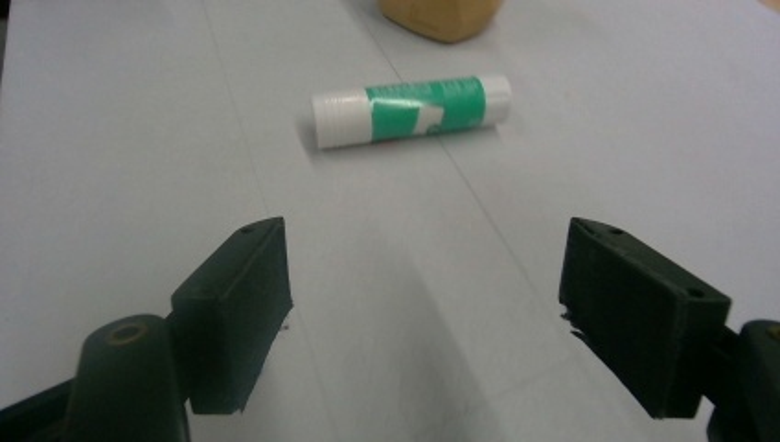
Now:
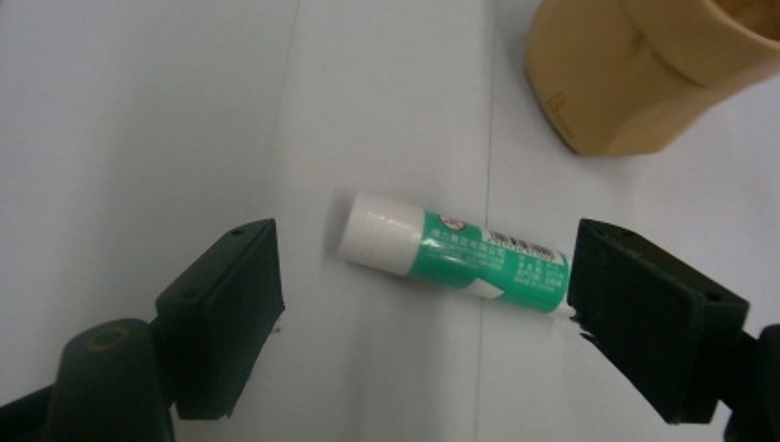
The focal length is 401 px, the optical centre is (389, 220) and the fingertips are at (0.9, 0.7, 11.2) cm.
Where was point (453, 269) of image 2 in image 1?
[401, 113]
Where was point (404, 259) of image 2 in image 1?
[366, 125]
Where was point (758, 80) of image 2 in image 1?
out of view
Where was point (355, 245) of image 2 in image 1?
[328, 131]
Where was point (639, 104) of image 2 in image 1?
out of view
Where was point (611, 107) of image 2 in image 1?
out of view
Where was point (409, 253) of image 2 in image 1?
[366, 117]
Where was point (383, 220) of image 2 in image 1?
[338, 101]
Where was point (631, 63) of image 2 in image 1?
out of view
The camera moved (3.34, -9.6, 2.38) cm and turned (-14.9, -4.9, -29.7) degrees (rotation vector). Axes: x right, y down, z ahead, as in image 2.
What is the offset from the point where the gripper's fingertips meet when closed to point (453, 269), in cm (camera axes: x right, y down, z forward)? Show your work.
Same point in image 1: (401, 113)
Lens distortion: small
Corrected for the turn = (401, 113) rotated by (14.9, 4.9, 29.7) degrees = (524, 26)
Disparity in y = 26 − 269 = -243 px
Pixels from centre = 26 − 220 = -194 px
Depth = (focal length × move down − pixels from centre × move ahead) / disparity = (401 × (-9.6) − (-194) × 2.38) / (-243) = (-3849.6 − (-461.72)) / (-243) = -3387.88 / (-243) = 13.9 cm
Right of the camera = (x − centre x) × depth / focal length = (453 − 389) × 13.9 / 401 = 2.2 cm
Down from the camera = (y − centre y) × depth / focal length = (269 − 220) × 13.9 / 401 = 1.7 cm
Offset = (right, down, depth) − fingertips = (2.2, 1.7, 13.9) − (0.9, 0.7, 11.2) = (1.3, 1.0, 2.7) cm
Would closing now pinch that exact spot? no
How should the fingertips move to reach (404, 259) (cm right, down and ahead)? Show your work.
Same point in image 1: (366, 125)
Lens distortion: small
Corrected for the turn = (366, 125) rotated by (14.9, 4.9, 29.7) degrees = (482, 19)
Disparity in y = 19 − 259 = -240 px
Pixels from centre = 19 − 220 = -201 px
Depth = (focal length × move down − pixels from centre × move ahead) / disparity = (401 × (-9.6) − (-201) × 2.38) / (-240) = (-3849.6 − (-478.38)) / (-240) = -3371.22 / (-240) = 14.0 cm
Right of the camera = (x − centre x) × depth / focal length = (404 − 389) × 14.0 / 401 = 0.5 cm
Down from the camera = (y − centre y) × depth / focal length = (259 − 220) × 14.0 / 401 = 1.4 cm
Offset = (right, down, depth) − fingertips = (0.5, 1.4, 14.0) − (0.9, 0.7, 11.2) = (-0.4, 0.7, 2.8) cm
Would closing now pinch that exact spot? no
